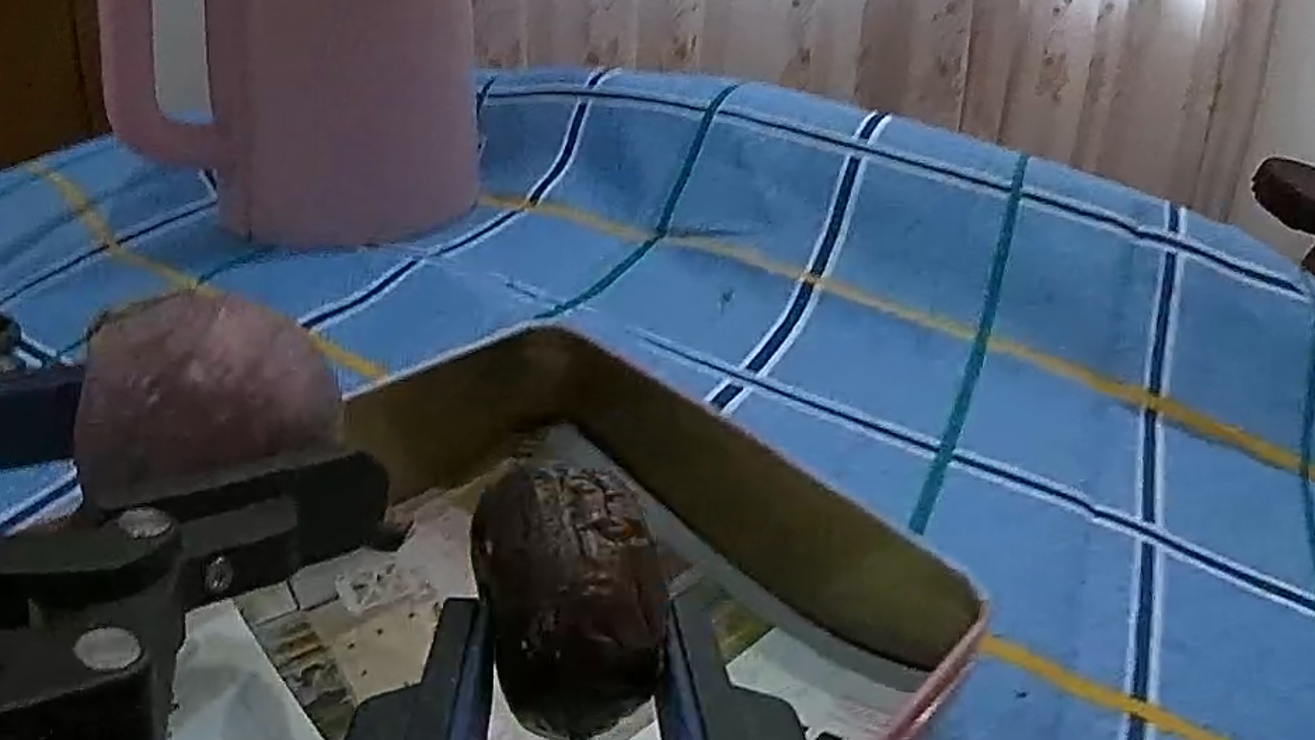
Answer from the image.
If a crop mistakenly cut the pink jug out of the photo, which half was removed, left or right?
left
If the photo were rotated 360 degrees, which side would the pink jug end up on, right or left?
left
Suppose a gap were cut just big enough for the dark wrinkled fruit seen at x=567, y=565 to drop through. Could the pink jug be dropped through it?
no
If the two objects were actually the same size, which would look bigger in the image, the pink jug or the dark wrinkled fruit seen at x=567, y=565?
the dark wrinkled fruit
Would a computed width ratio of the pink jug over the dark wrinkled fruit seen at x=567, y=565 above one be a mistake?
no
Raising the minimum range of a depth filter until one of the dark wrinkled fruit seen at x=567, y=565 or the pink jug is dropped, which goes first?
the dark wrinkled fruit
